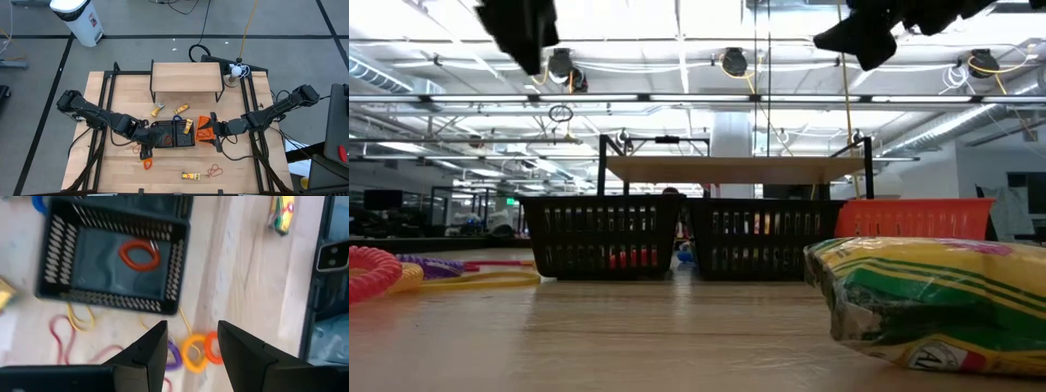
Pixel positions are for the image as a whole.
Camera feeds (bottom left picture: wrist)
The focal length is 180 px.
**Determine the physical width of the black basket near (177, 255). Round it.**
Measured across, the black basket near (177, 255) comes to 11 cm.

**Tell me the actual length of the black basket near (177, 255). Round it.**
The real-world length of the black basket near (177, 255) comes to approximately 15 cm.

